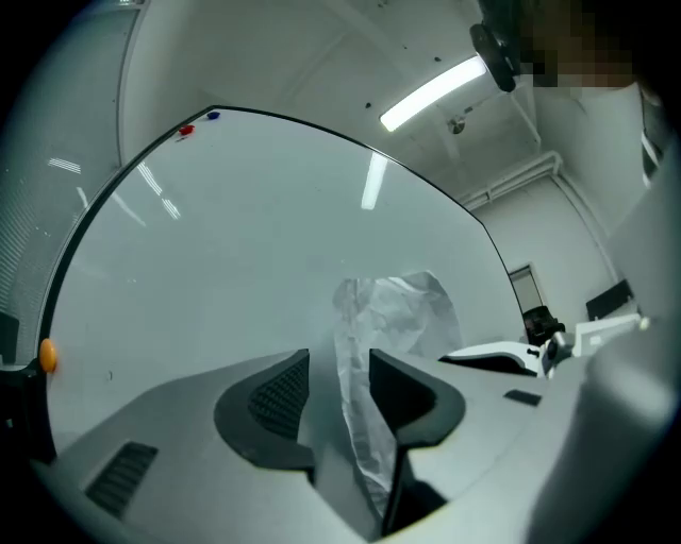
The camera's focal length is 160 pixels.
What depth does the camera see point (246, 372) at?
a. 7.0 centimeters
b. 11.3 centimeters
a
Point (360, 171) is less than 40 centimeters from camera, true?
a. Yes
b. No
a
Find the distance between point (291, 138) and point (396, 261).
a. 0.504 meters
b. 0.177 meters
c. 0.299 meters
c
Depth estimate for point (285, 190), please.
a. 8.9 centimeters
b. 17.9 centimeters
b
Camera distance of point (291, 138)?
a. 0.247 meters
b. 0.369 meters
a
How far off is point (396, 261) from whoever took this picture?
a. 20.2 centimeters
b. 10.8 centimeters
a
